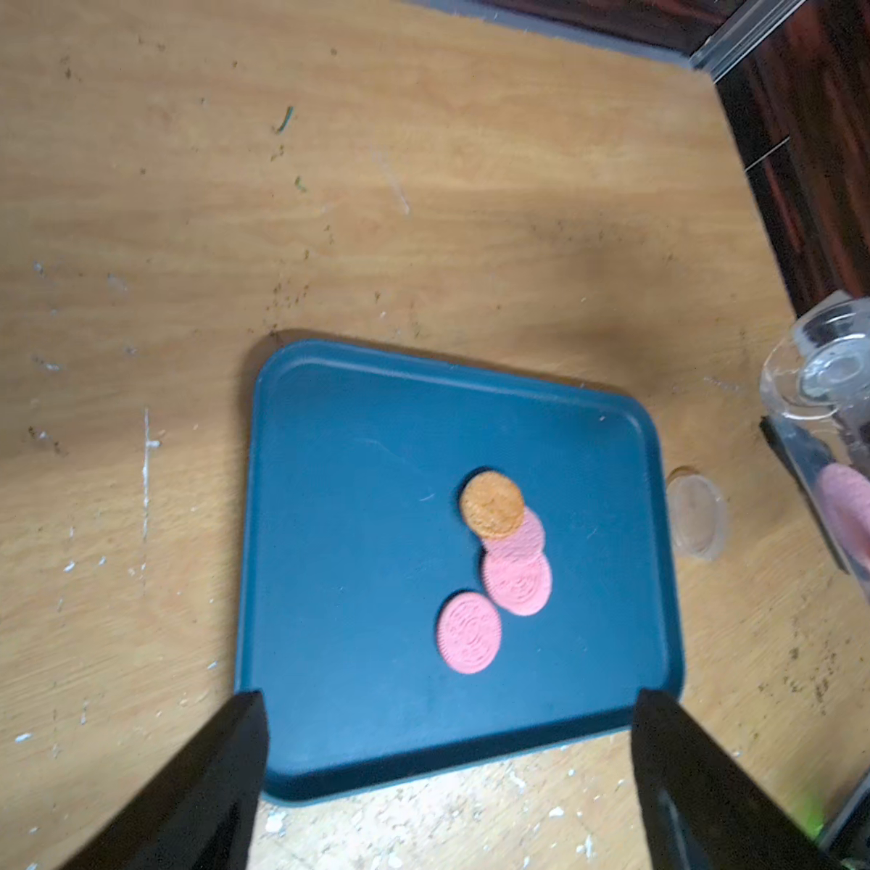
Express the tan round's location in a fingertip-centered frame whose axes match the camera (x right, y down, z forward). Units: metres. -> 0.031, -0.013, 0.216
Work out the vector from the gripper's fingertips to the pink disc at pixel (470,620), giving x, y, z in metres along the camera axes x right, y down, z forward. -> 0.018, 0.052, 0.200
